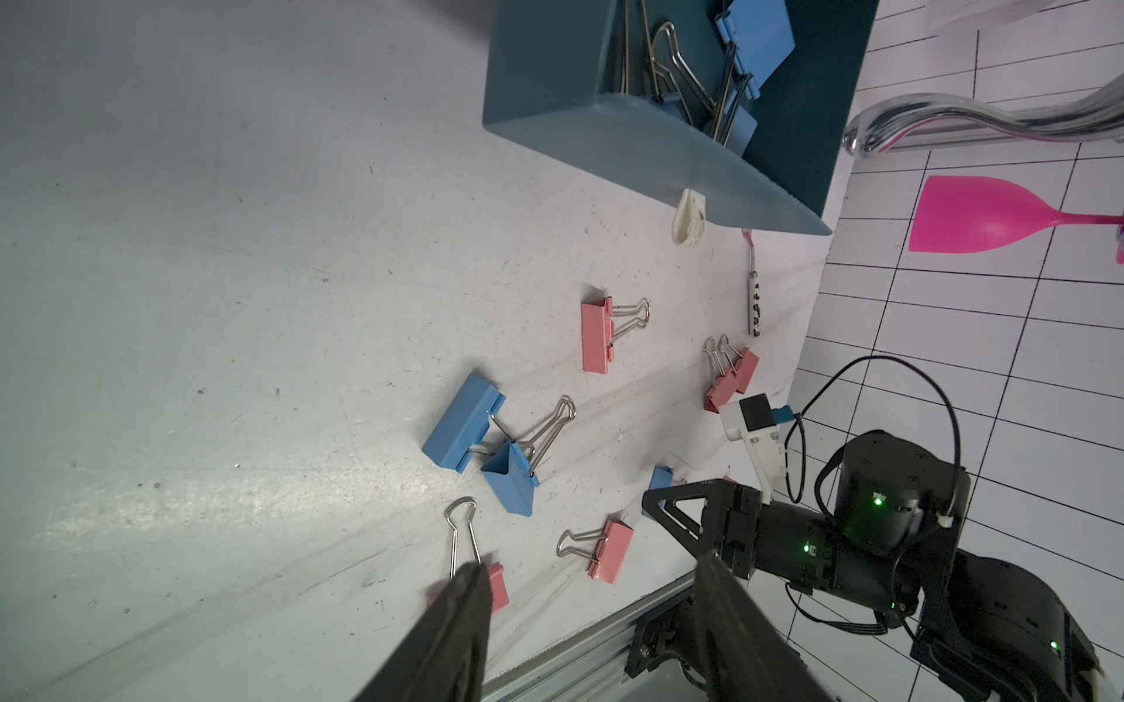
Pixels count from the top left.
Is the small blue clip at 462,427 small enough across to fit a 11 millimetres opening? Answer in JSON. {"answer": false}
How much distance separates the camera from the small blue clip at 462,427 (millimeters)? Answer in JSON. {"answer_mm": 229}
